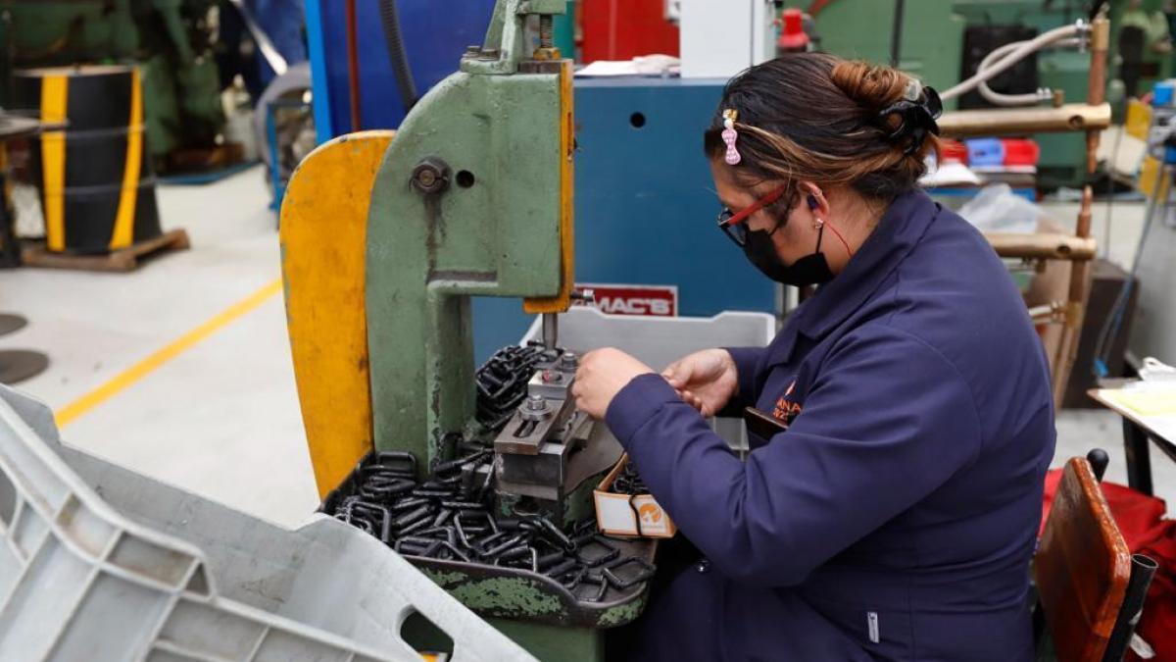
The wire hose at (1012, 59) has a depth from the camera of 4.36 m.
